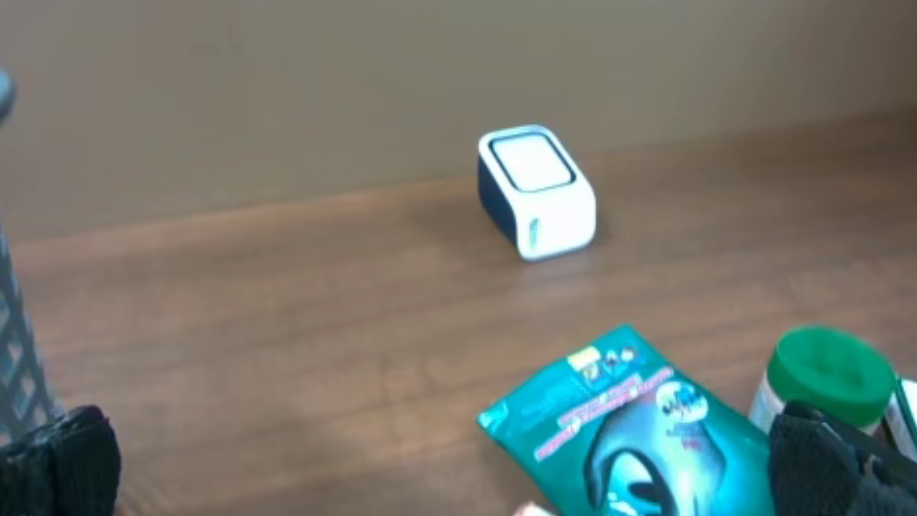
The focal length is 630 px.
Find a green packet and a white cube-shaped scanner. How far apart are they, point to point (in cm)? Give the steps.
Green packet: pixel (645, 458), depth ≈ 38.0 cm
White cube-shaped scanner: pixel (536, 193), depth ≈ 60.8 cm
Gap across the image ≈ 17.1 cm
Depth gap = 60.8 - 38.0 = 22.8 cm
Total distance = sqrt(gap across the image^2 + depth gap^2) = sqrt(17.1^2 + 22.8^2) = 28.5 cm
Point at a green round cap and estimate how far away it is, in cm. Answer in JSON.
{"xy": [830, 370], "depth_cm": 38.1}
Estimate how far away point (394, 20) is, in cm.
66.0
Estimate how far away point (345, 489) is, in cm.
41.2
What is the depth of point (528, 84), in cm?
74.3
